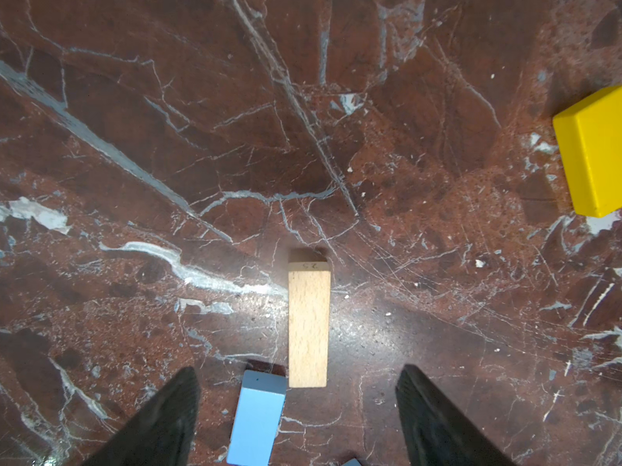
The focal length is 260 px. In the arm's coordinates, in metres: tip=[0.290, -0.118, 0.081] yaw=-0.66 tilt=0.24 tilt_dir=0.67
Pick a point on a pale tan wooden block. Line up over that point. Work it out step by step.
Pale tan wooden block: at (309, 274)
Spot straight below the gripper: (293, 299)
Error right in the picture ≈ 0.009 m
Error up in the picture ≈ 0.015 m
Picture right, in the arm's axes = (cos(yaw), sin(yaw)) = (cos(-0.66), sin(-0.66)) = (0.790, -0.613)
Picture up, in the arm's axes = (-sin(yaw), cos(yaw)) = (0.613, 0.790)
Move = error right * picture right + error up * picture up = 0.009 * (0.790, -0.613) + 0.015 * (0.613, 0.790) = (0.016, 0.006) m
Target = tip + move = (0.290, -0.118) + (0.016, 0.006) = (0.306, -0.112) m
Distance to move = sqrt(0.016^2 + 0.006^2) = 0.017 m
Already lined up (within 0.02 m)? 0.017 < 0.02, so yes
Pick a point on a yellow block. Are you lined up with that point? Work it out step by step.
Yellow block: at (596, 128)
Spot straight below the gripper: (293, 299)
Error right in the picture ≈ 0.159 m
Error up in the picture ≈ 0.088 m
Picture right, in the arm's axes = (cos(yaw), sin(yaw)) = (cos(-0.66), sin(-0.66)) = (0.790, -0.613)
Picture up, in the arm's axes = (-sin(yaw), cos(yaw)) = (0.613, 0.790)
Move = error right * picture right + error up * picture up = 0.159 * (0.790, -0.613) + 0.088 * (0.613, 0.790) = (0.180, -0.028) m
Target = tip + move = (0.290, -0.118) + (0.180, -0.028) = (0.470, -0.146) m
Distance to move = sqrt(0.180^2 + (-0.028)^2) = 0.182 m
Lined up (within 0.02 m)? 0.182 >= 0.02, so no
